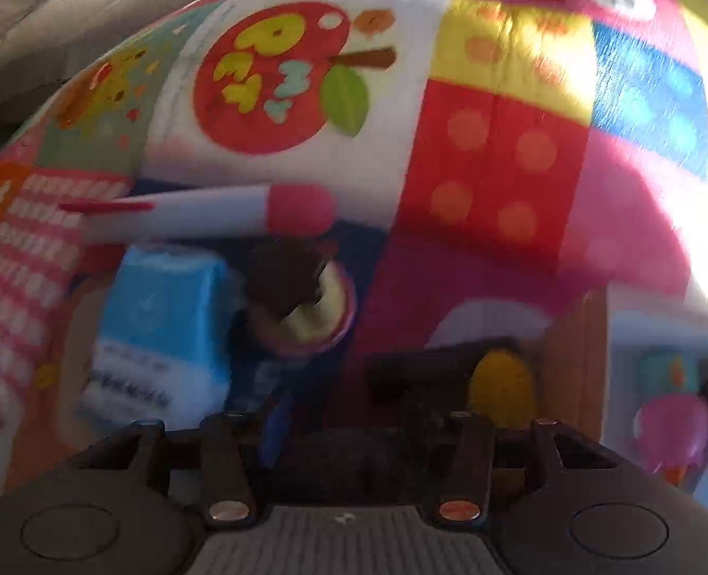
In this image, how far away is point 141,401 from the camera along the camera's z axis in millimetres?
146

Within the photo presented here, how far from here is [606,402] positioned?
0.359 feet

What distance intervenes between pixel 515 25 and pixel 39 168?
1.436 feet

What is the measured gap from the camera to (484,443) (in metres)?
0.076

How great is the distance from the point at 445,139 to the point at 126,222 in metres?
0.189

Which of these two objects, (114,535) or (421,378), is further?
(421,378)

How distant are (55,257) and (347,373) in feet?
0.775

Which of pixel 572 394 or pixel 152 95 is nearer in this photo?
pixel 572 394

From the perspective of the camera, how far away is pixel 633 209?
0.177m

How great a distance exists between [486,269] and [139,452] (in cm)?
18.5

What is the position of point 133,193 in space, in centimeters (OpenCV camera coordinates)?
(-16.2, -7.1, 25.0)

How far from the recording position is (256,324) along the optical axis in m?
0.191

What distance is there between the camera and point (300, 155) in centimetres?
22.4

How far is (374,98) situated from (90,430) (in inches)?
10.10

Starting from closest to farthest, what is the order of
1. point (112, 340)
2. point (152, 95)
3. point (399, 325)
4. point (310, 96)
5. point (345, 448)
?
point (345, 448)
point (112, 340)
point (399, 325)
point (310, 96)
point (152, 95)

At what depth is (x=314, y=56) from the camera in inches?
8.43

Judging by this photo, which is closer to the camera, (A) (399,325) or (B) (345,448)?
(B) (345,448)

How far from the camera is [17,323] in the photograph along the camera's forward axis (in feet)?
0.700

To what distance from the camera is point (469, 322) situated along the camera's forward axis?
194 mm

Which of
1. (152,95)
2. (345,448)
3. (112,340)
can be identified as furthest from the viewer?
(152,95)

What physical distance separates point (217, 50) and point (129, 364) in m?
0.225

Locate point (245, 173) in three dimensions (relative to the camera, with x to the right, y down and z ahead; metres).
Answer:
(-0.068, -0.073, 0.234)

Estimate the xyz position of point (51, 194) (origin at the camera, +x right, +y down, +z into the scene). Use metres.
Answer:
(-0.275, -0.089, 0.270)
